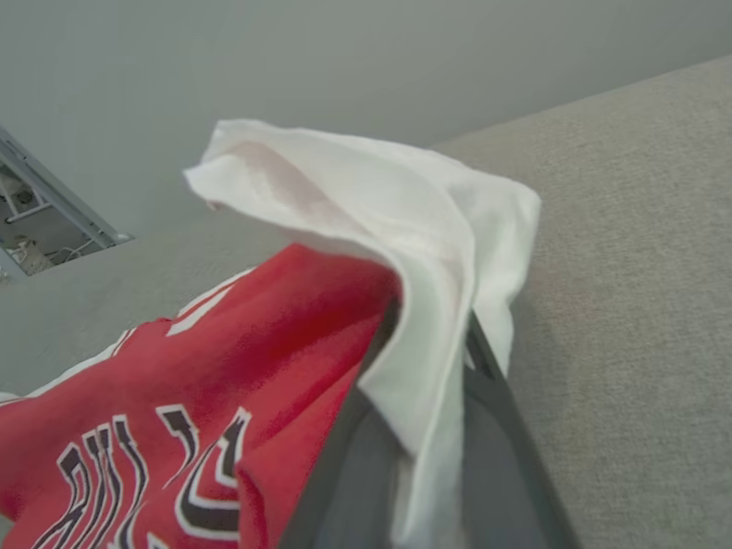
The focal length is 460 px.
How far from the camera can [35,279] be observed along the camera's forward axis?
0.543m

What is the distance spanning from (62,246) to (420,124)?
1658 mm

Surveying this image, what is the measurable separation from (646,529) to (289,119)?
0.589 metres

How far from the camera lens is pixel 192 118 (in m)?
0.641

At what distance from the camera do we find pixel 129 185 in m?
0.763

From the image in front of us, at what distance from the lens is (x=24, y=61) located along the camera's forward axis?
2.031 feet

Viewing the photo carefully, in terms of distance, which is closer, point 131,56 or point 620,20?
point 620,20

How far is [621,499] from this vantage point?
13.7 cm

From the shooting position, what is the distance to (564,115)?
0.313 m

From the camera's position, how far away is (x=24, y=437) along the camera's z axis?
0.210 m

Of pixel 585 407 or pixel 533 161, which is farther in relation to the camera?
pixel 533 161

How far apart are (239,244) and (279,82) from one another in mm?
305

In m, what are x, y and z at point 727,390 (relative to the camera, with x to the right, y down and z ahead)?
(0.124, 0.040, 0.143)

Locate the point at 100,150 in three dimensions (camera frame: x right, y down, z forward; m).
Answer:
(-0.399, -0.188, 0.718)

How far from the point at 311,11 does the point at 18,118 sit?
0.489 meters

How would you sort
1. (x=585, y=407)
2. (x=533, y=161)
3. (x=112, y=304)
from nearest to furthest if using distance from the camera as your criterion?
1. (x=585, y=407)
2. (x=533, y=161)
3. (x=112, y=304)

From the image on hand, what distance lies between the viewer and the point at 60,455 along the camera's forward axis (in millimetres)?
202
